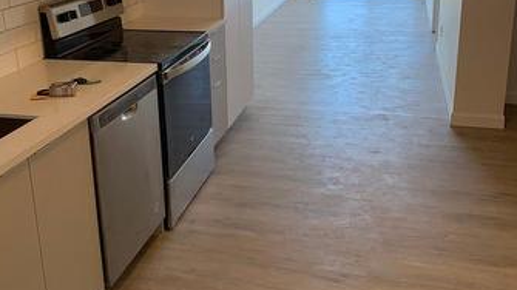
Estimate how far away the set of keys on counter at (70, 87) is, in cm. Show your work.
Edges: (32, 98), (101, 82)
Real span ≈ 27.9 cm
Span in pixels = √((101 - 32)² + (98 - 82)²) = 71 px
Focal length ≈ 580 px
Distance = focal length · real span / span in pixels = 580 · 27.9 / 71 = 227.9 cm
